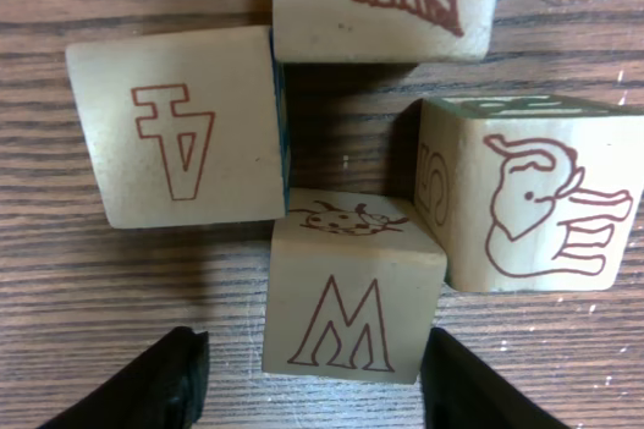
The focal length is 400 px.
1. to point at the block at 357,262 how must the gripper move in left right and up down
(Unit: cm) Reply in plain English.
About 1.1 centimeters to the right and 3.4 centimeters up.
